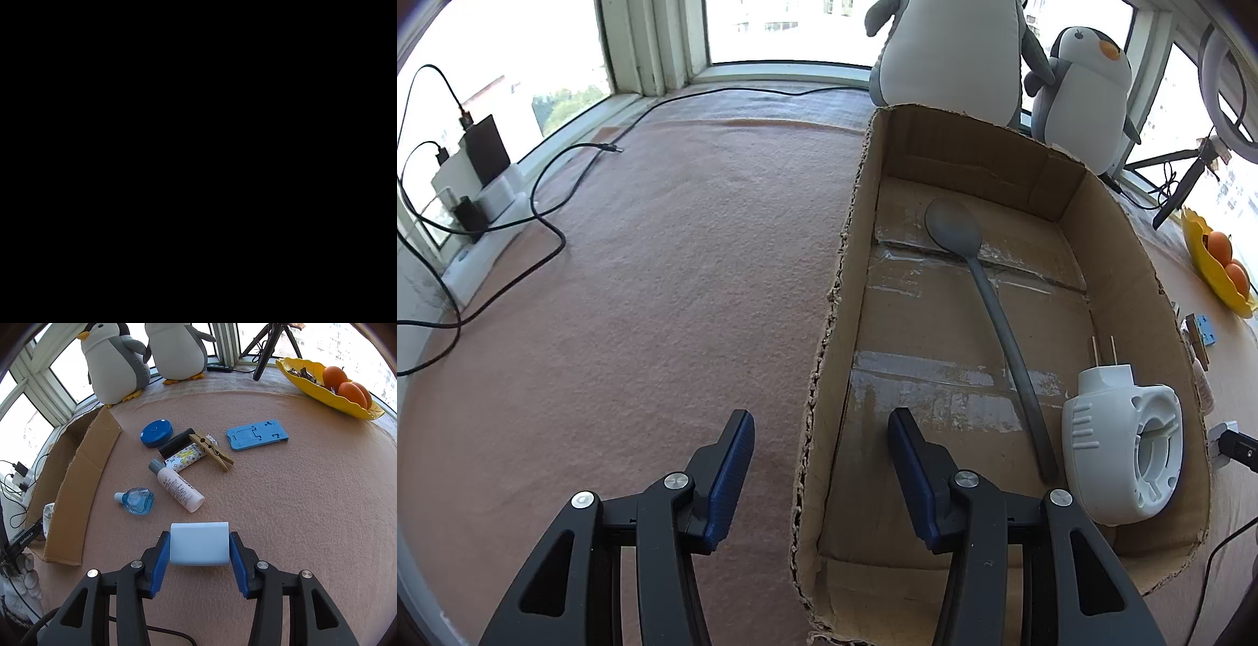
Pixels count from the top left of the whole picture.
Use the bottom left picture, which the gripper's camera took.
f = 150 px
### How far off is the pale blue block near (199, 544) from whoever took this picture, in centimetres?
~11.0 cm

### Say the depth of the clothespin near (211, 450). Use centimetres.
~16.1 cm

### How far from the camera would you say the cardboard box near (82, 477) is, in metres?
~0.165 m

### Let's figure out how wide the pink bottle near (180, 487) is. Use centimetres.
~1.9 cm

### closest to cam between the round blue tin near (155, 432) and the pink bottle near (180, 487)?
the pink bottle

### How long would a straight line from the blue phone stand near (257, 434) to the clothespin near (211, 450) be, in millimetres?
~66 mm

